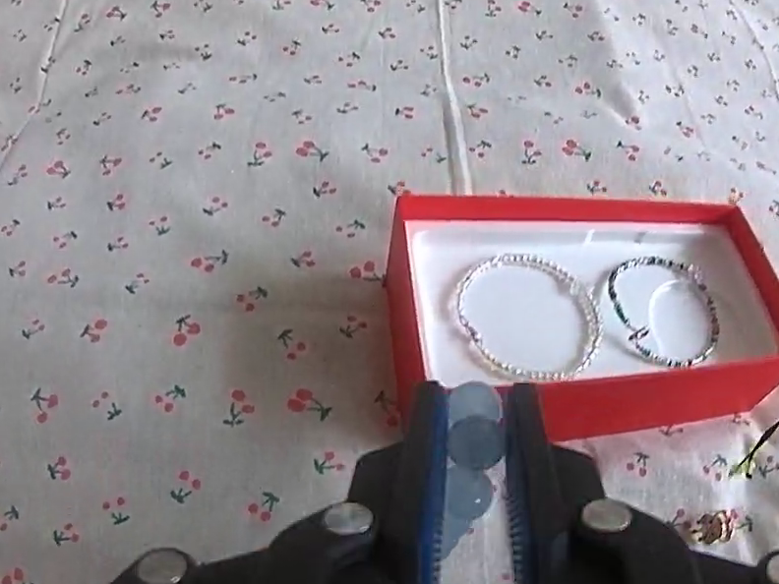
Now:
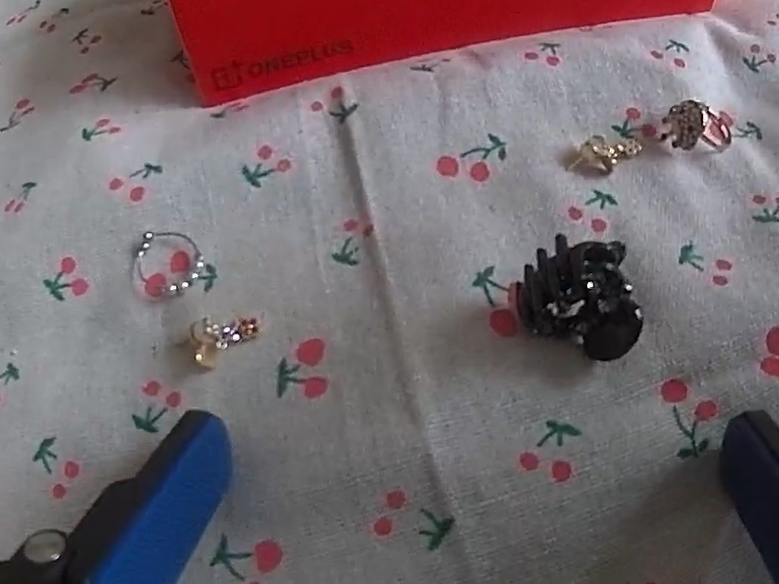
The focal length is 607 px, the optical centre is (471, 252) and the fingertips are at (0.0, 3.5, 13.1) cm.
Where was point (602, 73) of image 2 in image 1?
[670, 483]
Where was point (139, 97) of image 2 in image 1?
[354, 435]
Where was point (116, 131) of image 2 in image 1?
[342, 468]
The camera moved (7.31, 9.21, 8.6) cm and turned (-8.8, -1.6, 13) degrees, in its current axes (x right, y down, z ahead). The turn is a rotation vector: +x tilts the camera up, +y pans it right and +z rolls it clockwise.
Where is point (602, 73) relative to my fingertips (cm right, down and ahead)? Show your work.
Match in image 1: (670, 483)
Lens distortion: too large to triangulate
Depth ≈ 16.4 cm
Right of the camera ≈ 3.7 cm
Down from the camera ≈ -5.1 cm
Offset = (right, down, depth) − fingertips = (3.7, -5.1, 16.4) − (0.0, 3.5, 13.1) = (3.7, -8.6, 3.3) cm
Between the fingers? no
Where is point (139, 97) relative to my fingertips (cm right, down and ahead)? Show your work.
Match in image 1: (354, 435)
Lens distortion: too large to triangulate
Depth ≈ 15.9 cm
Right of the camera ≈ -10.0 cm
Down from the camera ≈ -4.7 cm
Offset = (right, down, depth) − fingertips = (-10.0, -4.7, 15.9) − (0.0, 3.5, 13.1) = (-10.0, -8.2, 2.8) cm
Between the fingers? no
